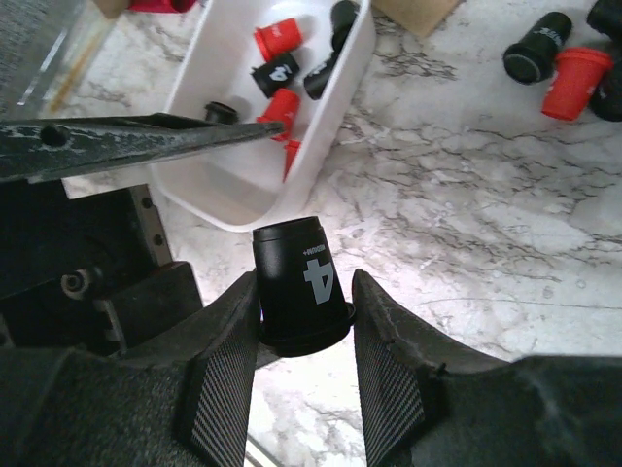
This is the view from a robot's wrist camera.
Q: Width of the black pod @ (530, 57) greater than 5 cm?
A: No
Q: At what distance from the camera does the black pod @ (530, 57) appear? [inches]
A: 10.5 in
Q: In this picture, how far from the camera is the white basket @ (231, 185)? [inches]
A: 15.9 in
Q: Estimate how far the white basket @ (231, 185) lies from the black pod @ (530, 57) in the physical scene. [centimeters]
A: 28.5 cm
